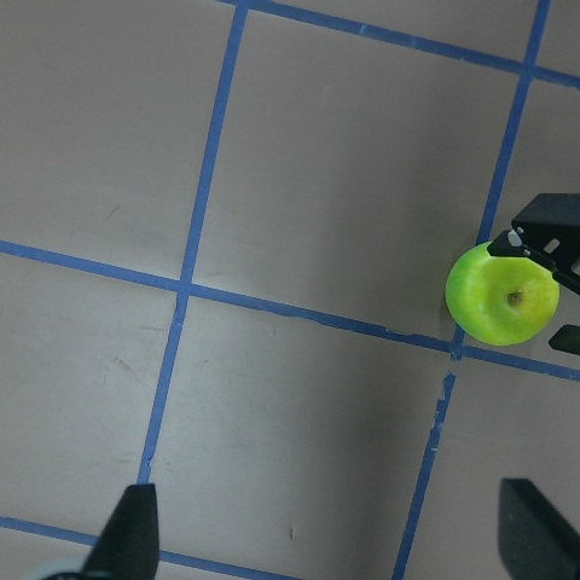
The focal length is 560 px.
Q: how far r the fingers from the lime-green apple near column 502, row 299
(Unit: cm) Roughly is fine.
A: Around 30cm, I'd say.
